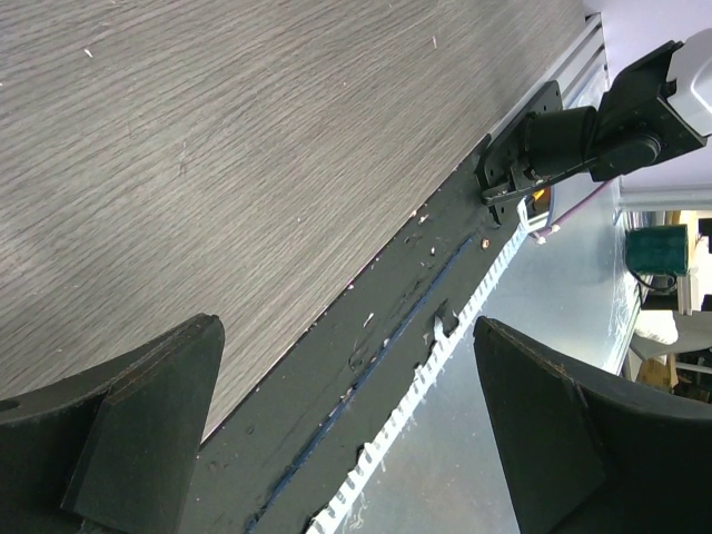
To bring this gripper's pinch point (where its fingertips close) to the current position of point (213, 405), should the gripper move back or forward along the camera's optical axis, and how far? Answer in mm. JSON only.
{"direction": "forward", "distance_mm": 74}

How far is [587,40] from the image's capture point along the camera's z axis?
1.918 ft

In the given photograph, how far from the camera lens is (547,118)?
417mm

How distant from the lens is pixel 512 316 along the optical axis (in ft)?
1.522

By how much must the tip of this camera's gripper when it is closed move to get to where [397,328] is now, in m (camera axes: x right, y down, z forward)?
(0.034, 0.026, 0.179)

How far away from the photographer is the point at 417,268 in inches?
13.41

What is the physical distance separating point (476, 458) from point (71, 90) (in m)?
0.430

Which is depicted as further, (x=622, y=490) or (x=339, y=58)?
(x=339, y=58)

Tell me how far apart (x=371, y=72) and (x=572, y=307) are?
0.461 m

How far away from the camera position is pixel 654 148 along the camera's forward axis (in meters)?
0.342

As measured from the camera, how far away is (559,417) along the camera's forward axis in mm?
89

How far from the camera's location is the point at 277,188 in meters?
0.244

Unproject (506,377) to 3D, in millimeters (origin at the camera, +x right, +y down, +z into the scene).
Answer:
(41, 29, 118)

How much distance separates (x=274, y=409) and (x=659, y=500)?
0.215m

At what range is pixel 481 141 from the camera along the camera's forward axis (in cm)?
39.8

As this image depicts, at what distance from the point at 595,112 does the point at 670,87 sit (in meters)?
0.076

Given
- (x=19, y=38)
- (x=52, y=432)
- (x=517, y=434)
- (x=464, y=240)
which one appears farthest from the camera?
(x=464, y=240)

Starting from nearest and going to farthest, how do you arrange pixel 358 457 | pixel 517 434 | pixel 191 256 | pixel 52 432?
pixel 52 432
pixel 517 434
pixel 191 256
pixel 358 457

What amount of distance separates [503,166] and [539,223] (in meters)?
0.116

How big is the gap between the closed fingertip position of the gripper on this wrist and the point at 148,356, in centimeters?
6.7

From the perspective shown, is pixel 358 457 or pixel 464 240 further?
pixel 464 240

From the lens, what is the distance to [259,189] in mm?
235

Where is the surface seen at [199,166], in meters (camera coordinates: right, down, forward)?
(-0.076, -0.050, 0.210)

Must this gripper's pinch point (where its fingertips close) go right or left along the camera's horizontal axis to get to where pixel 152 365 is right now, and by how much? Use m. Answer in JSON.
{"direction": "left", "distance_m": 0.042}

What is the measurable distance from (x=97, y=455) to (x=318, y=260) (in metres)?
0.198

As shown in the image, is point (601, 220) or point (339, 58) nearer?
point (339, 58)

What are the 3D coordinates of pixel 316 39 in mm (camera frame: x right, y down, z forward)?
(-24, -136, 256)
